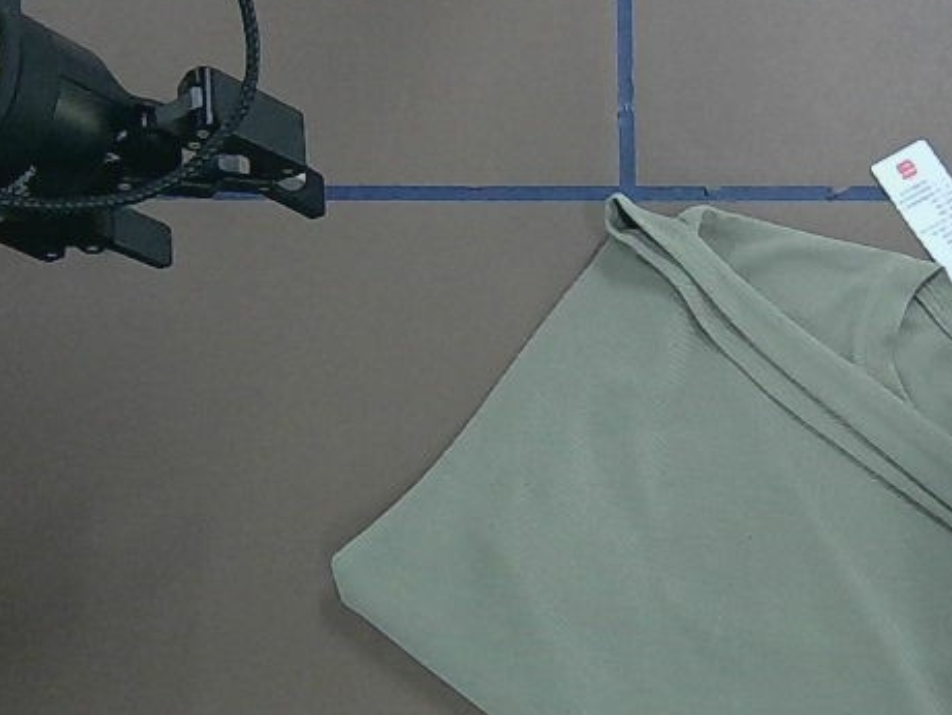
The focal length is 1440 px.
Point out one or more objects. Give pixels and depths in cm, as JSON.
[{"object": "white paper price tag", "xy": [944, 222], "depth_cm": 89.3}]
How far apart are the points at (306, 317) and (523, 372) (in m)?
0.14
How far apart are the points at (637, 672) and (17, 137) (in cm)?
41.5
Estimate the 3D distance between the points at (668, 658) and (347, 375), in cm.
25.4
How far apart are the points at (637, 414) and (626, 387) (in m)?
0.02
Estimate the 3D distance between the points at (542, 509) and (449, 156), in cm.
24.2
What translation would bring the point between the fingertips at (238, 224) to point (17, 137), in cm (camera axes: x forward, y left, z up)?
-15.5, 3.6, 1.7
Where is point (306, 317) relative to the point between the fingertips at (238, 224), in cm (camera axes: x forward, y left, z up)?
17.9, 1.1, -3.8
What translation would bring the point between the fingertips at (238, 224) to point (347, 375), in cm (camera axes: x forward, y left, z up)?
17.1, -1.5, -7.3
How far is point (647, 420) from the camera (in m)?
0.83
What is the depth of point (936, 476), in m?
0.82
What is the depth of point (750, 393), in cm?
84.7
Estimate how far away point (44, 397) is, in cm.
84.9
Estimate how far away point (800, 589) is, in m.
0.80
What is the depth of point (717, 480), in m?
0.83
